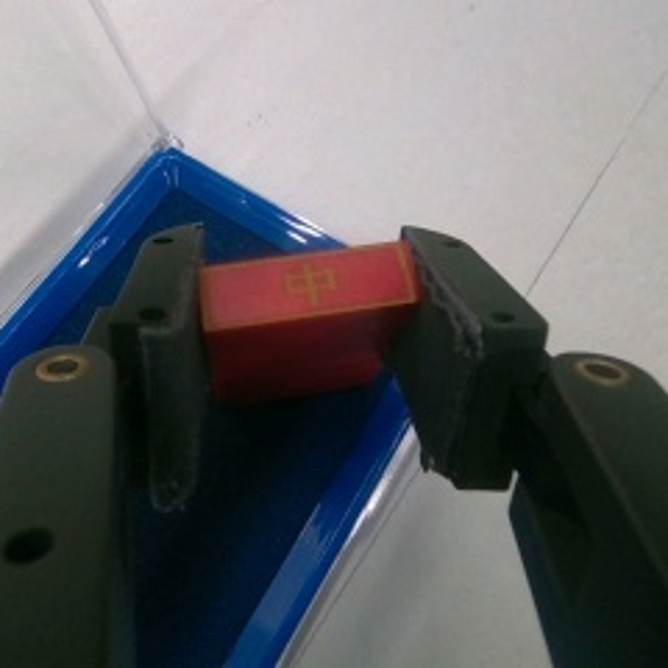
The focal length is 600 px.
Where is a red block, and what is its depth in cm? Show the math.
Location: (304, 313)
Edges: (207, 336), (411, 311)
Size in the image = sqrt((411 - 207)**2 + (336 - 311)**2) = 206 px
True size ~ 3.4 cm
Distance from the camera = focal length * true size / size in the image = 600 * 3.4 / 206 = 9.9 cm
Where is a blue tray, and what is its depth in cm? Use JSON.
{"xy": [235, 555], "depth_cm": 11.3}
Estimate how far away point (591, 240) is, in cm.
15.8
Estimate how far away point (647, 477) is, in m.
0.06
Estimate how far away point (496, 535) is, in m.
0.13
